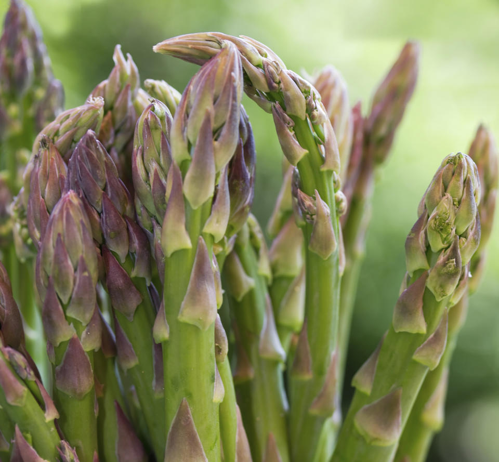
- lens-to-tall asparagus spear at (195, 253) distance: 202 millimetres
- depth to the purple-tinged bud at (391, 102): 285 millimetres
- the purple-tinged bud at (391, 102) size along longest axis: 41 millimetres
- the green asparagus stalk at (364, 174) z-depth: 283 millimetres
